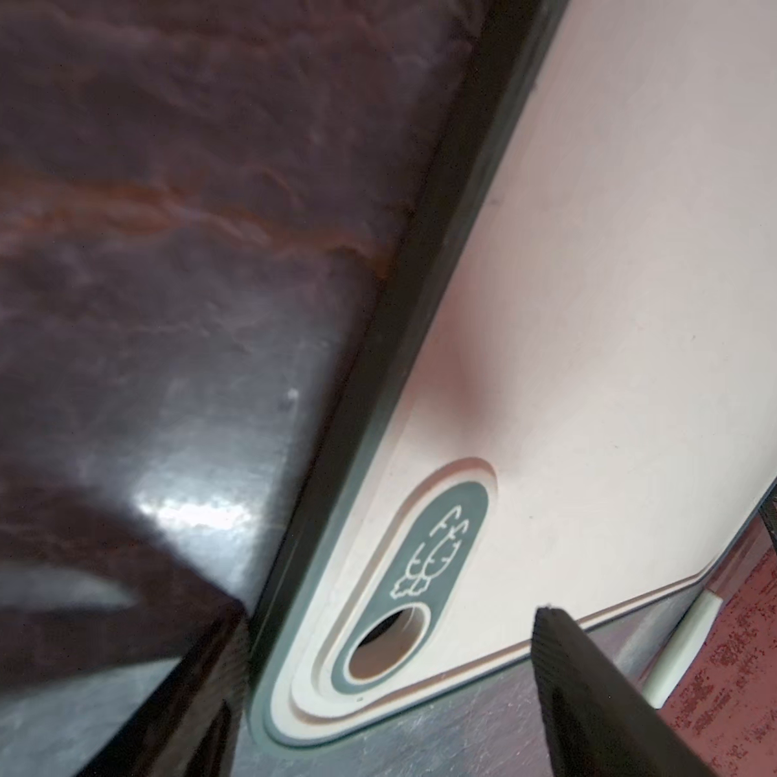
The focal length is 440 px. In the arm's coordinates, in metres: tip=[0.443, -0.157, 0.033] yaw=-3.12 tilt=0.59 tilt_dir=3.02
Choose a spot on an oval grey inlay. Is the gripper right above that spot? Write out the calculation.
Oval grey inlay: pixel (411, 579)
Where the gripper would land: (365, 587)
Offset right in the picture ≈ 0.014 m
Offset up in the picture ≈ -0.007 m
Picture right, in the arm's axes = (cos(yaw), sin(yaw)) = (cos(-3.12), sin(-3.12)) = (-1.000, -0.022)
Picture up, in the arm's axes = (-sin(yaw), cos(yaw)) = (0.022, -1.000)
Move = offset right × picture right + offset up × picture up = 0.014 × (-1.000, -0.022) + (-0.007) × (0.022, -1.000) = (-0.014, 0.007) m
Target = tip + move = (0.443, -0.157) + (-0.014, 0.007) = (0.429, -0.150) m
Length of the move = √((-0.014)² + 0.007²) = 0.016 m
Lined up (within 0.02 m)? 0.016 < 0.02, so yes
